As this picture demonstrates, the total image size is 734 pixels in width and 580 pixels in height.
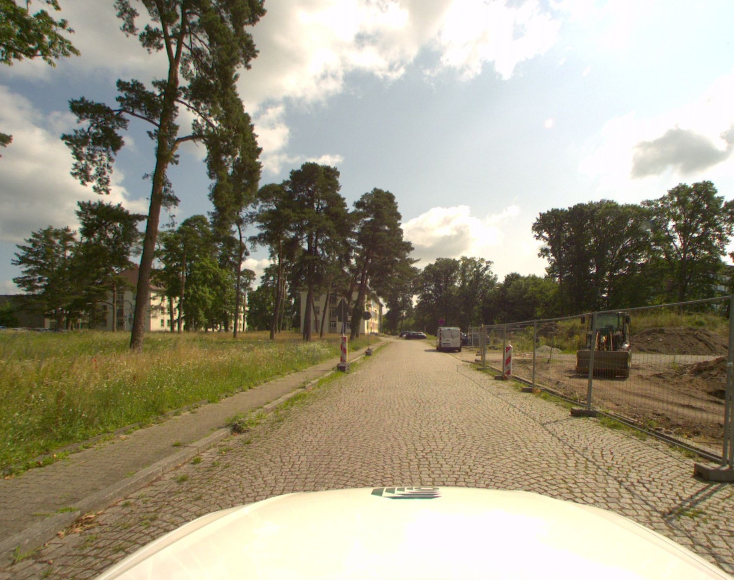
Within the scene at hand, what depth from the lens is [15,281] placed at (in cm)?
8531

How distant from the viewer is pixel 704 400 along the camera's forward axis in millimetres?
10347

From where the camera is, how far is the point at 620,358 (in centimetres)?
1467

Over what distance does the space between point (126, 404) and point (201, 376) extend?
2.96 metres

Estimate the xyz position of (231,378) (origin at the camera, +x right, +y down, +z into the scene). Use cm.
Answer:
(-350, 234, 1103)

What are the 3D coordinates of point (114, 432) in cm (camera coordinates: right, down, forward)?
(-357, 203, 605)

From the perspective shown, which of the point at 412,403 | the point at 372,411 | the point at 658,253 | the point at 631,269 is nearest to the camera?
the point at 372,411

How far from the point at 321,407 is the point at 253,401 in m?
1.63

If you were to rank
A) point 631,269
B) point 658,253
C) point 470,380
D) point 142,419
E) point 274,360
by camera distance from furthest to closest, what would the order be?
1. point 631,269
2. point 658,253
3. point 274,360
4. point 470,380
5. point 142,419

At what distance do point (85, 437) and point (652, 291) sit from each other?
3324 inches

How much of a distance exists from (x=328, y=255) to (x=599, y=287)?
55.2 meters

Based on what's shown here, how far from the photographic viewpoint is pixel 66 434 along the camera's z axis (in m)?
5.55

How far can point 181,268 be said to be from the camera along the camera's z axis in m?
71.4

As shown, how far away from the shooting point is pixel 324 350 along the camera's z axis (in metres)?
22.0

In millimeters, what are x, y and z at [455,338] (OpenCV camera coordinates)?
(7249, 3897, 32858)

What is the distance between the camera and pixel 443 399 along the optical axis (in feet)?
29.1

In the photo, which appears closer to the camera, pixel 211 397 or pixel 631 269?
pixel 211 397

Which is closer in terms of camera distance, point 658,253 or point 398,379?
point 398,379

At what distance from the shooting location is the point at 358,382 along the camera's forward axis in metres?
12.4

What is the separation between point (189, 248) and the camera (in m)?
61.5

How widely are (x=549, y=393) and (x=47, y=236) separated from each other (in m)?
101

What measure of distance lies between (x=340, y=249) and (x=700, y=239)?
57672 millimetres

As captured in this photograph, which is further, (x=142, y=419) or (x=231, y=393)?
(x=231, y=393)
